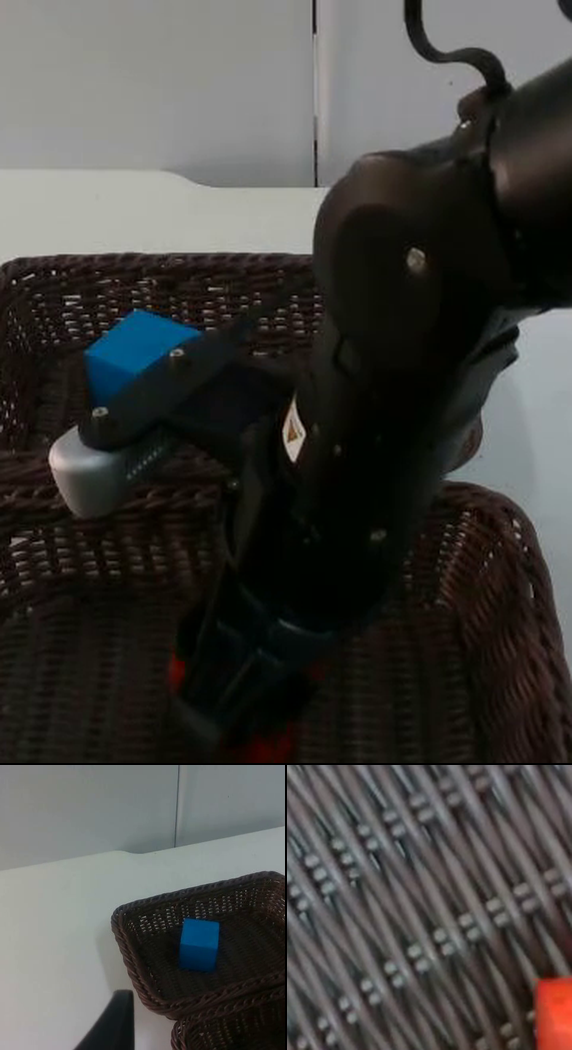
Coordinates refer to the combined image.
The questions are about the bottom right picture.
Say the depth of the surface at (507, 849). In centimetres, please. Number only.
14.7
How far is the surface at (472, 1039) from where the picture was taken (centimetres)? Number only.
14.8
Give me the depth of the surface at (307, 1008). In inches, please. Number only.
6.0
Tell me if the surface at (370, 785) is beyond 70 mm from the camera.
yep
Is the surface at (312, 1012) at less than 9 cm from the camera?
nope
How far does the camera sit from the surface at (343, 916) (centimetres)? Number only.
15.2
